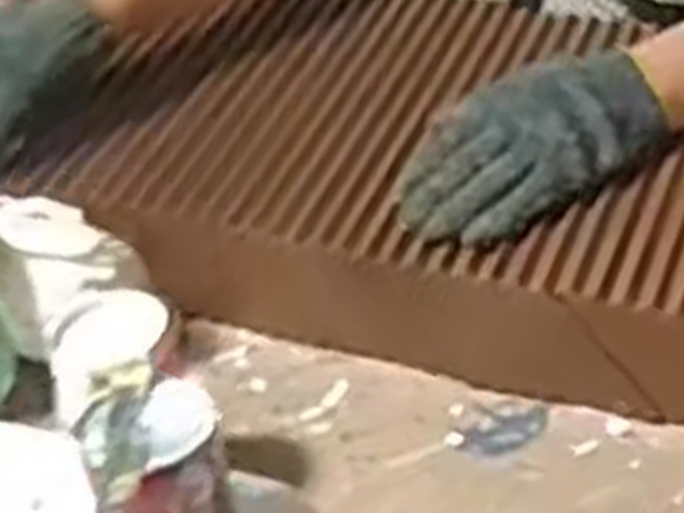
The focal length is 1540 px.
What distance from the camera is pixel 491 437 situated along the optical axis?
3.022 feet

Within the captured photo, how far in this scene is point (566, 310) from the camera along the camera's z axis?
88.2 cm

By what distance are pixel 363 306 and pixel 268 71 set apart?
0.191 meters

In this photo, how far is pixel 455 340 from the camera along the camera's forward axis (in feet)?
3.251

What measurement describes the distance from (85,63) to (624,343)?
408mm

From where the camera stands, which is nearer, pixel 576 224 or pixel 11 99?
pixel 576 224

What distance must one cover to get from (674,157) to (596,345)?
15.4 cm

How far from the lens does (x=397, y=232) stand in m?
0.936

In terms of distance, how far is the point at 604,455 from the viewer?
2.963ft

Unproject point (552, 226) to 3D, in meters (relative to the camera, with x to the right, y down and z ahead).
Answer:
(0.127, -0.018, 0.921)

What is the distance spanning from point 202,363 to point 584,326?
26.0 centimetres

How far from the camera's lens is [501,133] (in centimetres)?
93.8

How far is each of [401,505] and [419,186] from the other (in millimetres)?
197

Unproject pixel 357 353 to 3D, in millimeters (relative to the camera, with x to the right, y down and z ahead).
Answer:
(10, 63, 1014)

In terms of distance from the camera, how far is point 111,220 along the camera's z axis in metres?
1.011

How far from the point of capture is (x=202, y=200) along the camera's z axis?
40.87 inches

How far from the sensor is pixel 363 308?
1.019 m

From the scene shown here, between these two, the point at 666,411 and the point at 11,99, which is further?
the point at 11,99

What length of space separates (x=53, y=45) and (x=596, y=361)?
41.2 cm

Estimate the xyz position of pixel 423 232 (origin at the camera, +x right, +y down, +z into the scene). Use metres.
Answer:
(0.050, -0.015, 0.930)
